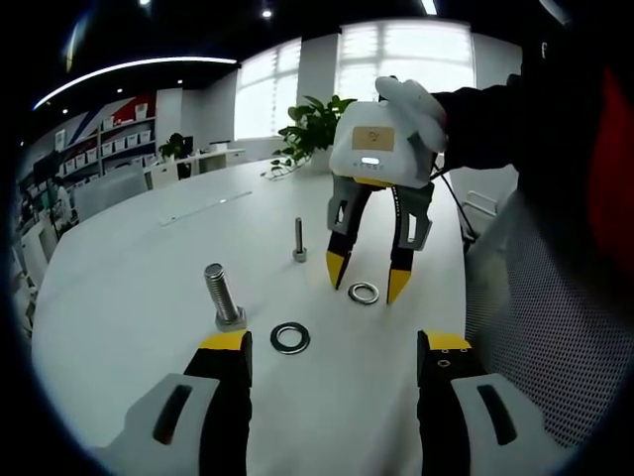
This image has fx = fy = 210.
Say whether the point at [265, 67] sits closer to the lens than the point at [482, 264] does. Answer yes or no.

No.

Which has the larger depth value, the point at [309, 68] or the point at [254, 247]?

The point at [309, 68].

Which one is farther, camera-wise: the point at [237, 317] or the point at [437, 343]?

The point at [237, 317].

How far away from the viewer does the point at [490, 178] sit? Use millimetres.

1637 mm.

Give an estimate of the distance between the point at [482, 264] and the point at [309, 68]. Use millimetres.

3407 mm.

